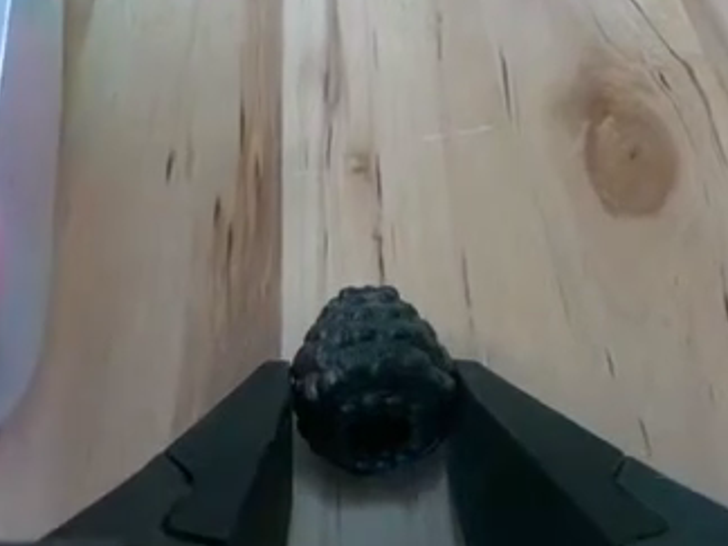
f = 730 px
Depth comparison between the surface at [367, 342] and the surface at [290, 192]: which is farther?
surface at [290, 192]

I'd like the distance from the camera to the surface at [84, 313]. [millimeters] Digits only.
119

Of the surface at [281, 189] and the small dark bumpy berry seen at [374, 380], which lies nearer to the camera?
small dark bumpy berry seen at [374, 380]

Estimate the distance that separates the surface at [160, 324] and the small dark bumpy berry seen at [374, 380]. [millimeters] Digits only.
43

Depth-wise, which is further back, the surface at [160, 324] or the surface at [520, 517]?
surface at [160, 324]

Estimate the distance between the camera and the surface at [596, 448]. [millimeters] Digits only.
79

